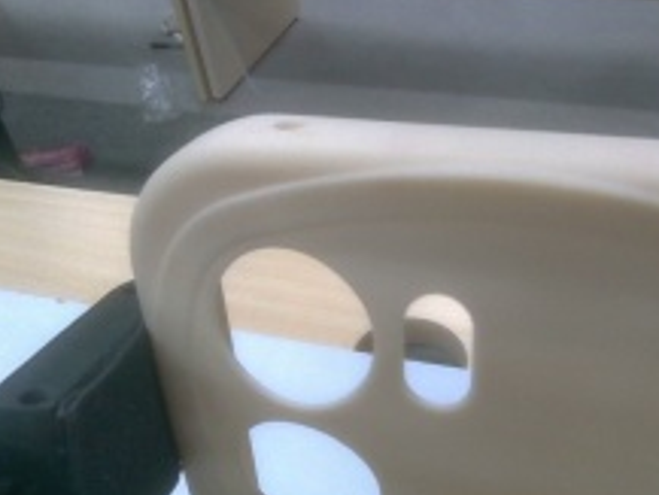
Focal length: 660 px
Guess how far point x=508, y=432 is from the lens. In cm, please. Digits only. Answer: 6.9
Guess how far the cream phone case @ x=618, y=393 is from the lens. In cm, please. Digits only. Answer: 6.3
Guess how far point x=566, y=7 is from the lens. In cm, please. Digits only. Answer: 198.4
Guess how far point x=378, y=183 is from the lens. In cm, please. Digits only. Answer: 6.4
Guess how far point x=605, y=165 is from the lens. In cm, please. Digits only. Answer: 5.8
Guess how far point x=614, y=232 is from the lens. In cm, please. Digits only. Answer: 5.7
